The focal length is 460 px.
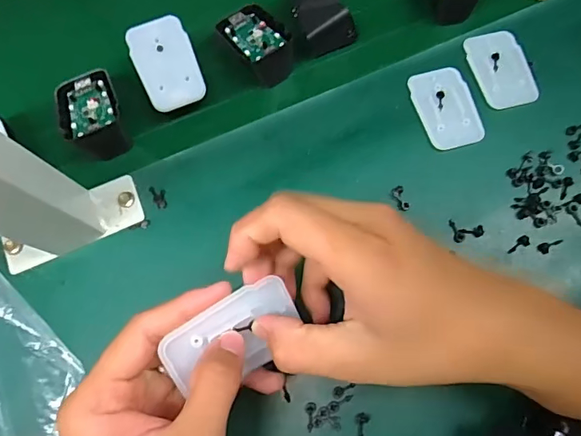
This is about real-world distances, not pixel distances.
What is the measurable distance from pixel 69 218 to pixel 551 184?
0.345 meters

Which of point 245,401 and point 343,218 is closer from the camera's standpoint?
point 343,218

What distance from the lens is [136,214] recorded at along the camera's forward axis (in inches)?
13.61

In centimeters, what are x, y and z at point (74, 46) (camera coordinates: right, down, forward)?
(-19.0, -15.2, 41.1)

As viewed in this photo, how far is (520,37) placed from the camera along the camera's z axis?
365mm

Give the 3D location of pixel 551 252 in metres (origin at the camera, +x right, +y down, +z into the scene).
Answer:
(0.188, 0.025, 0.317)

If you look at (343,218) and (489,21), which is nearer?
(343,218)

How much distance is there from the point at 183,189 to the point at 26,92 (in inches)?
6.38

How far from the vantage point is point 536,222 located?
1.064ft

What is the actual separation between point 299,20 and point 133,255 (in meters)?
0.227

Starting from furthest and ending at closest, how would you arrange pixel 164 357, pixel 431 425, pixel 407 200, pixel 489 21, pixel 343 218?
pixel 489 21 → pixel 407 200 → pixel 431 425 → pixel 164 357 → pixel 343 218

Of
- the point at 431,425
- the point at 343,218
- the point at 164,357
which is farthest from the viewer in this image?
the point at 431,425

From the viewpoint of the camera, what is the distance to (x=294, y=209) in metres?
0.199

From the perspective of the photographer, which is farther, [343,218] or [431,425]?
[431,425]

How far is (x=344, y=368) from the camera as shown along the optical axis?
0.208 meters

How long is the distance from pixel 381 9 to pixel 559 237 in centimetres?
24.8

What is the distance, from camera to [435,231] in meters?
0.328

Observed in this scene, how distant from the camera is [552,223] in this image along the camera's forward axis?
1.057 ft

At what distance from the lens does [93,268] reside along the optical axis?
34.1cm

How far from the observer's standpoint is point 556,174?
13.10 inches

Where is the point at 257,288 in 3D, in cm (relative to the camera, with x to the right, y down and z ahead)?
(-1.6, 3.6, 23.9)

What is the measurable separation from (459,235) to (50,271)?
293 mm

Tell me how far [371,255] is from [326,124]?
182mm
